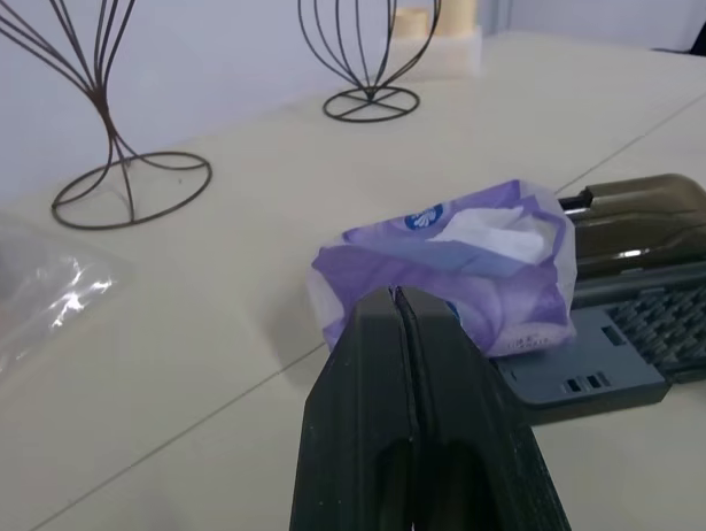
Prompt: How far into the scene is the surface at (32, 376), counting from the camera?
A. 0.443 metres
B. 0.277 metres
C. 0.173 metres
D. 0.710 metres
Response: B

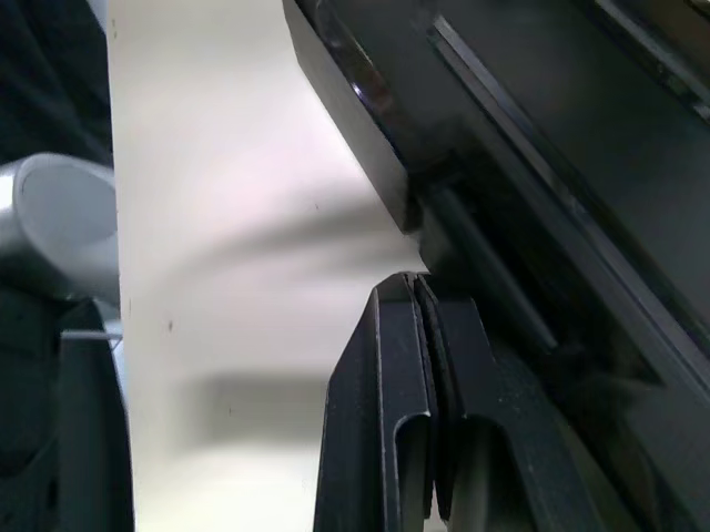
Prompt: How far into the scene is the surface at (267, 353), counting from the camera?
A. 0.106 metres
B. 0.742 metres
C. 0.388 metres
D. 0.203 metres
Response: A

